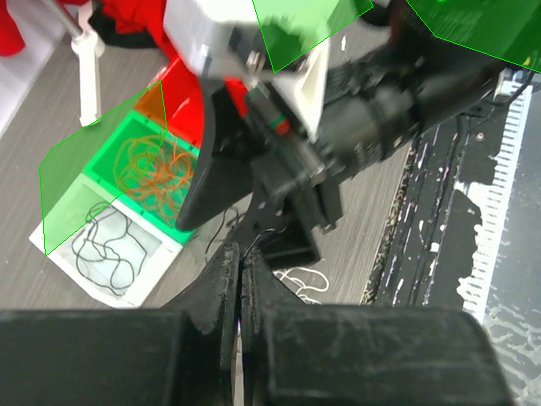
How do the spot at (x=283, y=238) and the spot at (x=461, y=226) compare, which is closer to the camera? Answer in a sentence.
Weighing the spot at (x=283, y=238) against the spot at (x=461, y=226) for camera distance, the nearer is the spot at (x=283, y=238).

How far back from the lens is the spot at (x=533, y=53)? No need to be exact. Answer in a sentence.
The spot at (x=533, y=53) appears at a camera distance of 207 millimeters.

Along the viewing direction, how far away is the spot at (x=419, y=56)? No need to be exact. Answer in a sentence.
In this image, the depth of the spot at (x=419, y=56) is roughly 169 millimeters.

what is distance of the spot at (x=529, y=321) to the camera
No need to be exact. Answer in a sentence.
The estimated depth of the spot at (x=529, y=321) from the camera is 462 millimeters.

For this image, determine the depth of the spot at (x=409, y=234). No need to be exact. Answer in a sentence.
Measured from the camera, the spot at (x=409, y=234) is 513 millimeters away.

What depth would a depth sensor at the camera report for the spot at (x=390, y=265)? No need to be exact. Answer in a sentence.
Relative to the camera, the spot at (x=390, y=265) sits at a depth of 504 millimeters.

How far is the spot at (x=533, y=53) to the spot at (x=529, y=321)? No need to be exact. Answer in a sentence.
A straight line from the spot at (x=533, y=53) to the spot at (x=529, y=321) would be 382 millimeters long.

